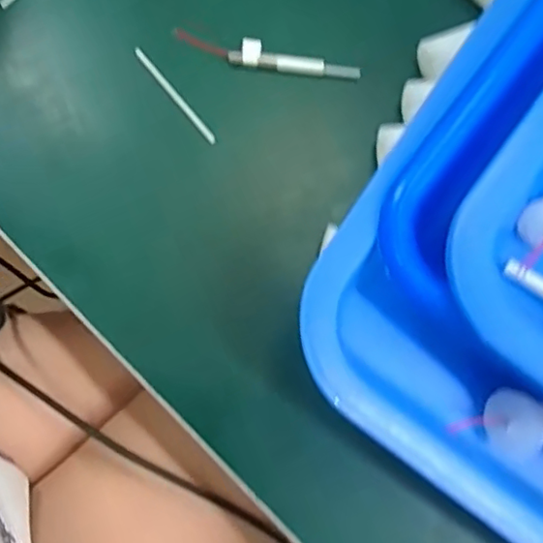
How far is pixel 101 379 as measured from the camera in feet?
1.455

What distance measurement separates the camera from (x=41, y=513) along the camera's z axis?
15.94 inches

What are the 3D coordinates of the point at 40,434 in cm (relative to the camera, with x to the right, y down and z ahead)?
(-16.8, 11.5, 41.6)

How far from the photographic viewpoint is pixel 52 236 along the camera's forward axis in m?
0.374

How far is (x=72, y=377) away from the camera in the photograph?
42.2 cm

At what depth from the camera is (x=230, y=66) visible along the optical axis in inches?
10.68

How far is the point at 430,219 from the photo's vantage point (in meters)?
0.202

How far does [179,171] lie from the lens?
37.1 centimetres

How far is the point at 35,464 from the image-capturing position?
16.17 inches

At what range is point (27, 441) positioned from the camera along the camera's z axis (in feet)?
1.351
